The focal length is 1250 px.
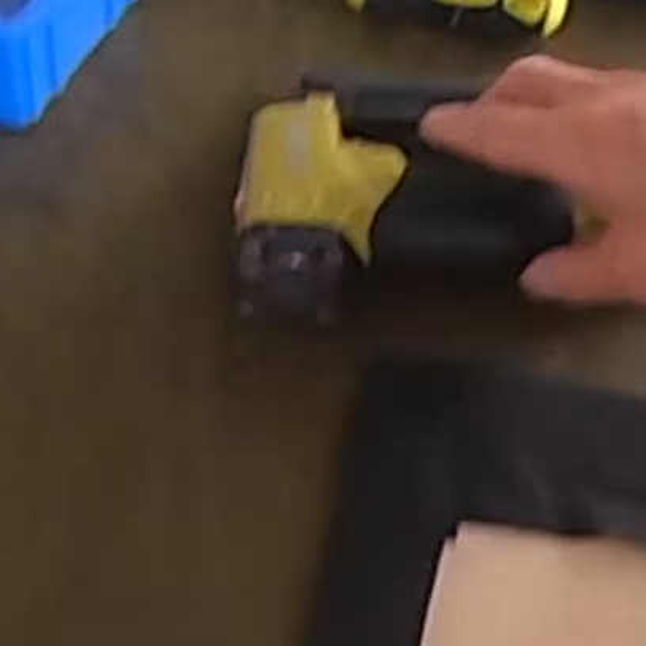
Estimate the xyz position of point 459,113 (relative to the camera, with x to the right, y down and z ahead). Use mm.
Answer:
(55, -85, 510)

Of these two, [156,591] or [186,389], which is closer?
[156,591]

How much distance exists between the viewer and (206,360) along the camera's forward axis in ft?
1.631

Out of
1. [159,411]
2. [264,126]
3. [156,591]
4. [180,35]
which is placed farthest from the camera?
[180,35]

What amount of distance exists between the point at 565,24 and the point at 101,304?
0.295m

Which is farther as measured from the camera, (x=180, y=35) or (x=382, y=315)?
(x=180, y=35)

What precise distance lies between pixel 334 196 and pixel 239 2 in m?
0.180

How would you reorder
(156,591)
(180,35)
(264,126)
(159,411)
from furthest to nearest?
(180,35) → (264,126) → (159,411) → (156,591)

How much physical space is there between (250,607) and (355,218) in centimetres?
16.2

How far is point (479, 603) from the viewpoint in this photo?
0.424 metres

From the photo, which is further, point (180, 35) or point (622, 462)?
point (180, 35)

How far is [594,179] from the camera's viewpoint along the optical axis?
0.447 metres

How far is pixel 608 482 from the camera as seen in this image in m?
0.465

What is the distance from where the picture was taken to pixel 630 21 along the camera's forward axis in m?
0.664

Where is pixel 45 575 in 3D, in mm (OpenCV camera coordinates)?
(-96, 87, 433)

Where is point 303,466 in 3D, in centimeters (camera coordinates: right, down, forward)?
(-0.8, 5.3, 46.6)

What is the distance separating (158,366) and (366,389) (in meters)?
0.082

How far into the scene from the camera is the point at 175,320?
508 mm

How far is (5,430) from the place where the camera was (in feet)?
1.533

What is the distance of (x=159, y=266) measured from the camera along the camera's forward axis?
1.733 ft

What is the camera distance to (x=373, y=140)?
551 millimetres

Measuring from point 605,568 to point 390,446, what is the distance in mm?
86

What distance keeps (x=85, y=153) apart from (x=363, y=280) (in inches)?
5.96
